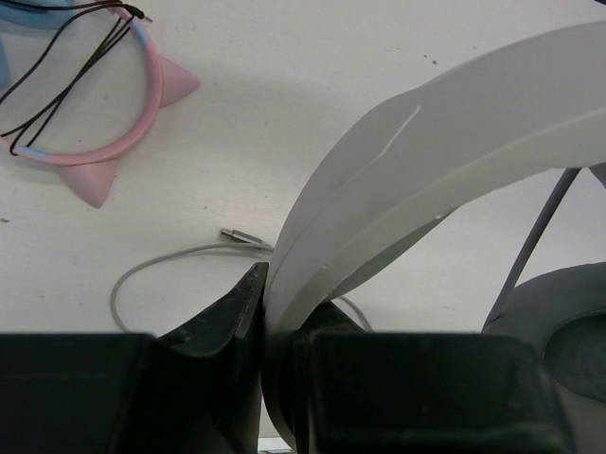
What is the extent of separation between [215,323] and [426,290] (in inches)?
17.17

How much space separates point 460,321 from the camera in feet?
1.60

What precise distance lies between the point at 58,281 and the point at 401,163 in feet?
1.27

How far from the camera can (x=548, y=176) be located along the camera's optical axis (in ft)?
1.80

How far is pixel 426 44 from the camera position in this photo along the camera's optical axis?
49.3 cm

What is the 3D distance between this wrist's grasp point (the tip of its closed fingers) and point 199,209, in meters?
0.27

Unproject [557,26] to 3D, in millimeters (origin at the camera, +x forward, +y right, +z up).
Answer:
(565, 401, 315)

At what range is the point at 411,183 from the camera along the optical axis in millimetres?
67

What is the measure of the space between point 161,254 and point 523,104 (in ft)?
1.23

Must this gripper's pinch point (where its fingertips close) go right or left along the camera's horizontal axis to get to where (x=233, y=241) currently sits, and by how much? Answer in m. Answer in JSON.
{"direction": "left", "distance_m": 0.063}

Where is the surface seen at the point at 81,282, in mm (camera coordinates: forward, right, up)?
(365, -212, -51)

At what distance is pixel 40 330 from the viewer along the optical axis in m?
0.35

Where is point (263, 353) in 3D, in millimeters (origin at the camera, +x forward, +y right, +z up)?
(93, -8, -31)

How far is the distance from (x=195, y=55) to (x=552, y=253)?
21.83 inches

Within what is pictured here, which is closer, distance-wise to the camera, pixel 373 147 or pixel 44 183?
pixel 373 147

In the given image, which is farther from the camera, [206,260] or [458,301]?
[458,301]

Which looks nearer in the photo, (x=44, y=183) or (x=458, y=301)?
(x=44, y=183)

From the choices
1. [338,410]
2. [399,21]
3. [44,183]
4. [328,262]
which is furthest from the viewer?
[399,21]

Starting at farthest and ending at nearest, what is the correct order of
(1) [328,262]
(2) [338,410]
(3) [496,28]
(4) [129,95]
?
1. (3) [496,28]
2. (4) [129,95]
3. (1) [328,262]
4. (2) [338,410]

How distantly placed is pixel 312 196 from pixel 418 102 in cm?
3.2

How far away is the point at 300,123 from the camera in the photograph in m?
0.44

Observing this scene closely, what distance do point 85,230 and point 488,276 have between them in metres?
0.50

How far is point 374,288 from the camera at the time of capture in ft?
1.49

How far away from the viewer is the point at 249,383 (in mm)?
77

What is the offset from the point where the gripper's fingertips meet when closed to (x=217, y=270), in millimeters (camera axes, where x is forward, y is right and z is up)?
(253, -80, -27)

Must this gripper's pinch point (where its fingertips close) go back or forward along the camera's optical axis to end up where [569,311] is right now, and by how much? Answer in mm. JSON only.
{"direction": "forward", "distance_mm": 32}

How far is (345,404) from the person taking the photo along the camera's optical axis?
0.03m
